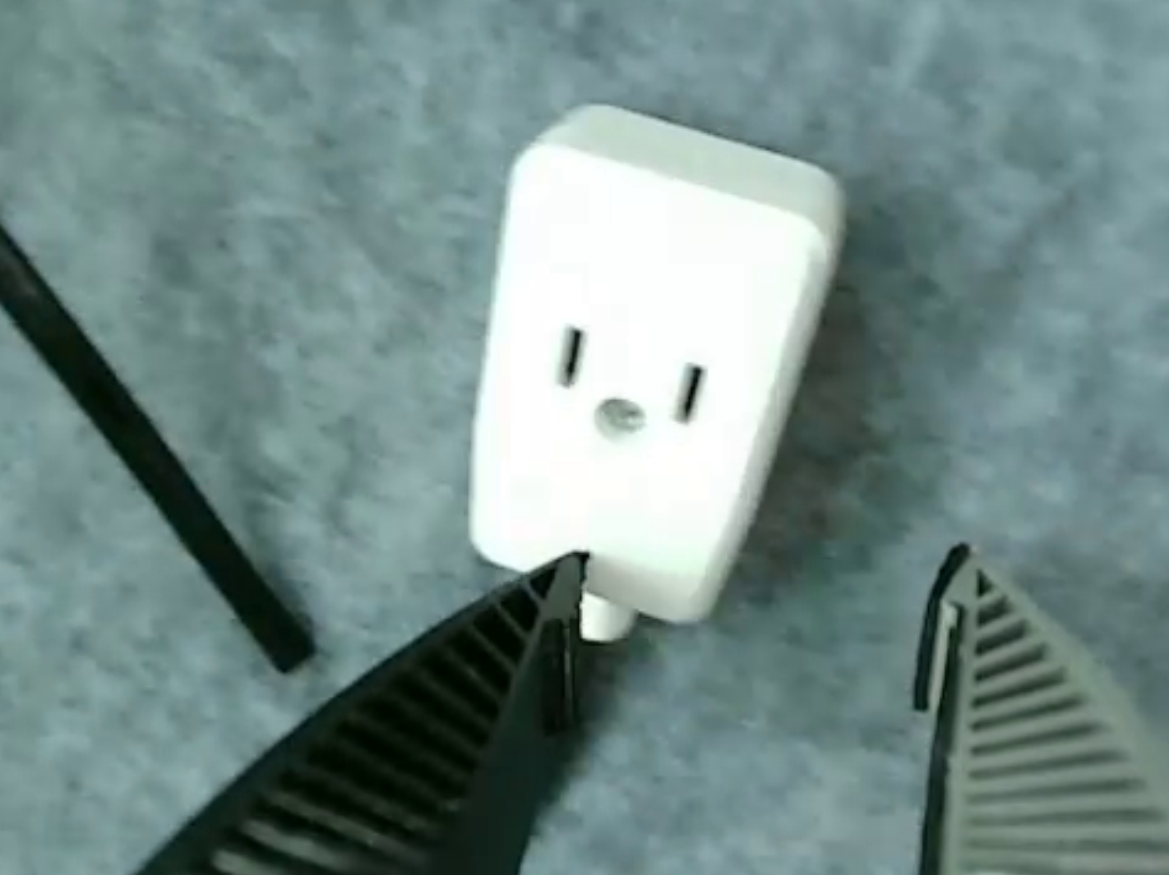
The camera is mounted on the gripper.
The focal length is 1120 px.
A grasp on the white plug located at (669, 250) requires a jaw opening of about 3cm.
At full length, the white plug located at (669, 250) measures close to 5cm.
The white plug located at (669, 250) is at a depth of 12cm.
